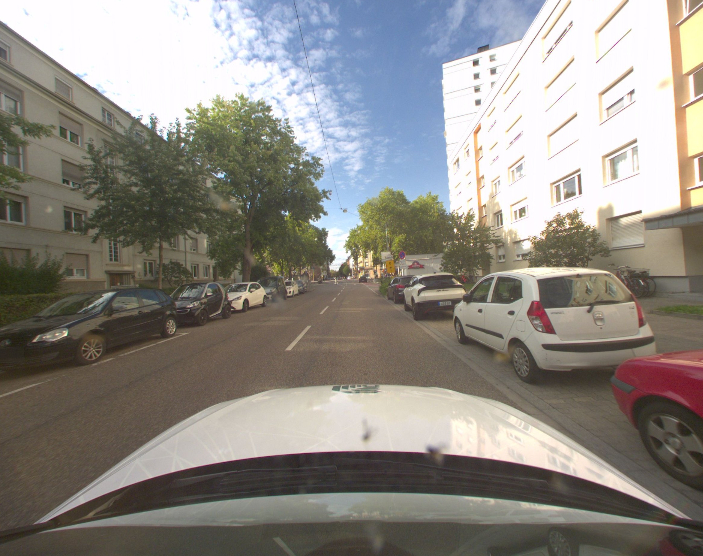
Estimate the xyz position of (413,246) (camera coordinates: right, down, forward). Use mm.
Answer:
(12075, -6012, 56177)

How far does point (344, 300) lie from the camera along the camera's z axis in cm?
1884

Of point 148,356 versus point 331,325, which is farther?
point 331,325

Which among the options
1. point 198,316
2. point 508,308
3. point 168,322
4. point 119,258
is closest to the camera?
point 508,308

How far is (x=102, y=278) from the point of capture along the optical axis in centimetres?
2132

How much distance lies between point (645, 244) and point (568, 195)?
7.59m

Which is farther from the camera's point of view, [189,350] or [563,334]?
[189,350]

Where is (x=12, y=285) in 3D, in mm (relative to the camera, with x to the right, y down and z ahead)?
(-13826, 317, 11887)

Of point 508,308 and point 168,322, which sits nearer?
point 508,308

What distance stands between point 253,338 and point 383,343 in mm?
3339

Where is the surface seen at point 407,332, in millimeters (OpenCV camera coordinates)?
(1534, 1451, 7915)

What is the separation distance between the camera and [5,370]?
545cm

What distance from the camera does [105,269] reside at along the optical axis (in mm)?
21800

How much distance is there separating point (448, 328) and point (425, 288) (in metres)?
1.78

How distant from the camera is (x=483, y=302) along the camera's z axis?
525 cm

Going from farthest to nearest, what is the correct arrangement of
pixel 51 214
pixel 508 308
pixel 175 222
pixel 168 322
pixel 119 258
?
1. pixel 119 258
2. pixel 51 214
3. pixel 175 222
4. pixel 168 322
5. pixel 508 308

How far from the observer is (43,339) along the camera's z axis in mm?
5139

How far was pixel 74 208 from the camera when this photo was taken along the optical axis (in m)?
19.4

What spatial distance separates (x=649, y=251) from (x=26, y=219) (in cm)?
3049

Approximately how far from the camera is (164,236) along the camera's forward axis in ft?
50.0

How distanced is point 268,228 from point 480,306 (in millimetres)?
25665

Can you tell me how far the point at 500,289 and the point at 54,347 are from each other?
300 inches

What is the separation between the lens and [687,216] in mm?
8521
